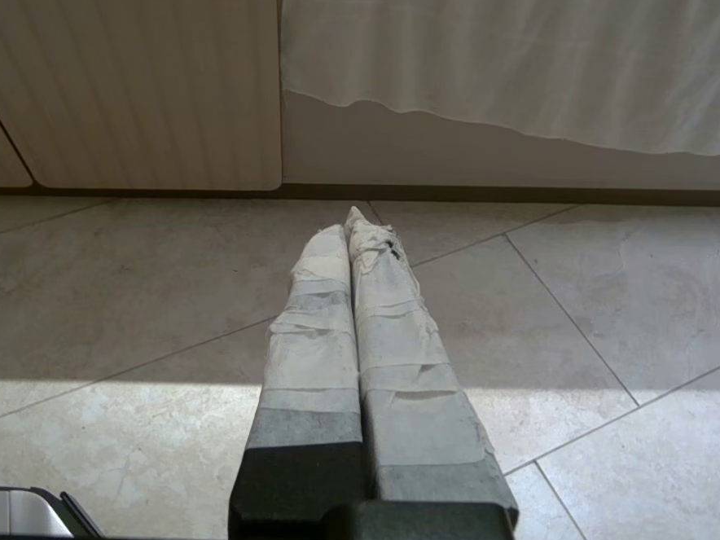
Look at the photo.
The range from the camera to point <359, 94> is 749 millimeters.
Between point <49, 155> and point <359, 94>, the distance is 506 millimeters.
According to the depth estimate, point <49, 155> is 797 millimeters from the camera.
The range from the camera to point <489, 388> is 787 millimeters.
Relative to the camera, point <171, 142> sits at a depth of 794 millimeters.
